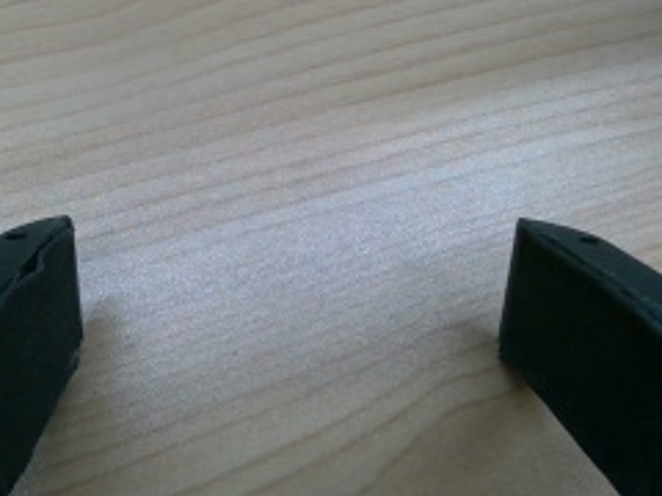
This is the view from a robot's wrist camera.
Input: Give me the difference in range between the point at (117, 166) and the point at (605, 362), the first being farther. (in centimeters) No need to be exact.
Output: approximately 4 cm
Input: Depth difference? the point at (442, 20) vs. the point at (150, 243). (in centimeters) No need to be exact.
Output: approximately 4 cm
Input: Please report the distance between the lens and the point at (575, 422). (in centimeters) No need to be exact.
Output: approximately 8 cm
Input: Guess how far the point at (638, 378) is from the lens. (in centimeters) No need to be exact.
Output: approximately 7 cm
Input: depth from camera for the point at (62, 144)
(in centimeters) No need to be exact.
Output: approximately 12 cm
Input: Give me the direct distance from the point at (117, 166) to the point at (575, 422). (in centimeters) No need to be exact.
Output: approximately 9 cm
